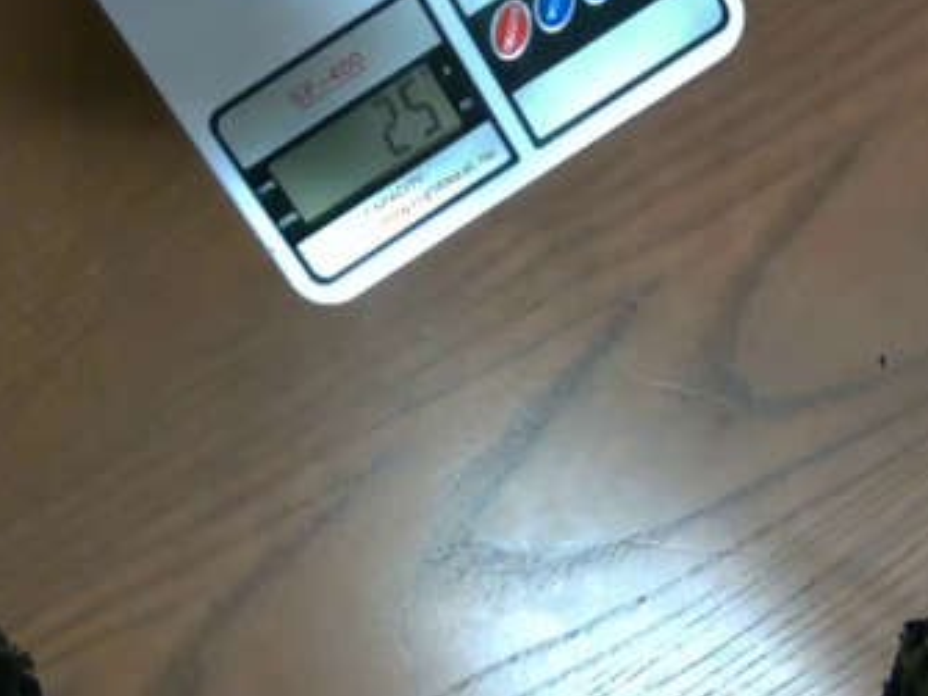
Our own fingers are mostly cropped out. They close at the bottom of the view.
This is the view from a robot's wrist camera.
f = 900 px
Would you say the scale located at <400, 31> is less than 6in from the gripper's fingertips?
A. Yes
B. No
B.
